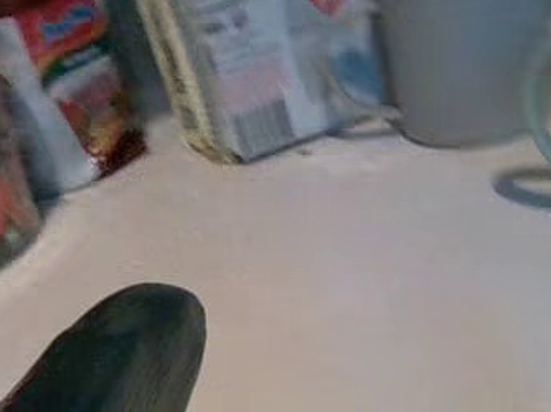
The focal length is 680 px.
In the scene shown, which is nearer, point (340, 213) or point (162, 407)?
point (162, 407)

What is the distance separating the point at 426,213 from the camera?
273mm

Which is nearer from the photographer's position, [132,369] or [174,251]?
[132,369]

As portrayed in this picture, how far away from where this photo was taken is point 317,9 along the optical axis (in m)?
0.346

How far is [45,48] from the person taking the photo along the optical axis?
37.3 centimetres

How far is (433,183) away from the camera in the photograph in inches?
11.60

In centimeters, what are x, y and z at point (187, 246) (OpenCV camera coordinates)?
(-3.8, 1.8, 30.1)

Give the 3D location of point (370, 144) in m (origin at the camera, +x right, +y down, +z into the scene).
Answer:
(0.050, -0.032, 0.355)

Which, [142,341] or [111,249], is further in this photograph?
[111,249]

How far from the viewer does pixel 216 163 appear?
1.270 ft

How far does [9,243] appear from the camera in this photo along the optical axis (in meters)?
0.329

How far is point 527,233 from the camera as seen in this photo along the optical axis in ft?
0.781

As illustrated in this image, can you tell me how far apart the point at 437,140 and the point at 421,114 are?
15 millimetres

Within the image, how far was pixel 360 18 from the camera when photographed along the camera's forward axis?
35.4 centimetres

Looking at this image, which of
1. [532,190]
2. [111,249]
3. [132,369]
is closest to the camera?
[132,369]

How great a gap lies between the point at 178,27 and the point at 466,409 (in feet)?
0.798

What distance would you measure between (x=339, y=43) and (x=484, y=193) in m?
0.126

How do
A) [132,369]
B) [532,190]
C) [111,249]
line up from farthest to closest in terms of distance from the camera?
1. [111,249]
2. [532,190]
3. [132,369]

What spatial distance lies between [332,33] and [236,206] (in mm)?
105

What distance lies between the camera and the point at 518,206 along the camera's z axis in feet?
0.841

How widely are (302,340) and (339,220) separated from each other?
84mm

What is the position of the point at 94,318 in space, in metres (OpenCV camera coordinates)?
(-0.023, 0.015, 0.088)

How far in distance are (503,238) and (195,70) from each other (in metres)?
0.185
